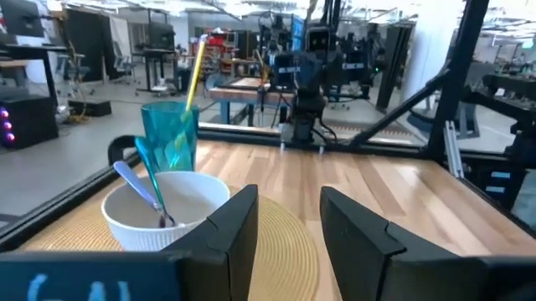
How far must the end effector move forward until its tips are level with the purple-handled spoon at 141,191 (centimeters)? Answer in JSON. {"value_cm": 22.5}
How much left-right adjustment before the fingers are lined up with the purple-handled spoon at 141,191 (centimeters)? Answer in JSON. Count right as positive. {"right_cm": -18.3}
